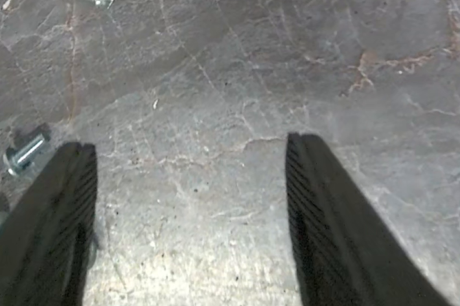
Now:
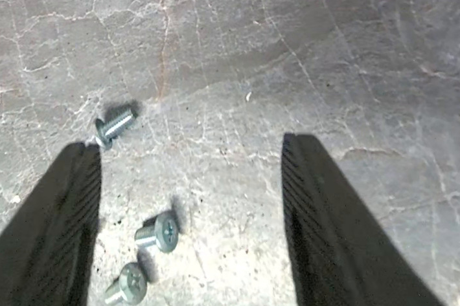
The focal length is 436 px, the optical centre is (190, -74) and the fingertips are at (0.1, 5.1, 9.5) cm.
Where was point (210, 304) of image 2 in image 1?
out of view
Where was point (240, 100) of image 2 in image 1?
[147, 109]
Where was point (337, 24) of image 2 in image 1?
[231, 26]
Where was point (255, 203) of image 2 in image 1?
[168, 207]
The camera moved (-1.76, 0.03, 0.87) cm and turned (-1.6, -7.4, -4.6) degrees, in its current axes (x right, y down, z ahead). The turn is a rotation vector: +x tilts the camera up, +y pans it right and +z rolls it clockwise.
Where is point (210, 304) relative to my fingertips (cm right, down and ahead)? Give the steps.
In image 1: out of view, so can't triangulate
Depth by eye ≈ 15.2 cm
Right of the camera ≈ 0.7 cm
Down from the camera ≈ 12.3 cm
From the fingertips = (right, down, depth) − fingertips = (0.7, 12.3, 15.2) − (0.1, 5.1, 9.5) = (0.6, 7.2, 5.7) cm
Between the fingers? no
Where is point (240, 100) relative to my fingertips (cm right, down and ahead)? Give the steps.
In image 1: (147, 109)
Lens distortion: small
Corrected for the turn = (147, 109) rotated by (1.6, 7.4, 4.6) degrees = (190, 92)
Parallax in x = 190 − 240 = -50 px
Pixels from centre = 190 − 190 = 0 px
Depth = (focal length × move right − pixels from centre × move ahead) / parallax = (436 × (-1.76) − 0 × 0.87) / (-50) = (-767.36 − 0) / (-50) = -767.36 / (-50) = 15.3 cm
Right of the camera ≈ 1.8 cm
Down from the camera ≈ 5.7 cm
From the fingertips = (right, down, depth) − fingertips = (1.8, 5.7, 15.3) − (0.1, 5.1, 9.5) = (1.7, 0.6, 5.8) cm
Between the fingers? no
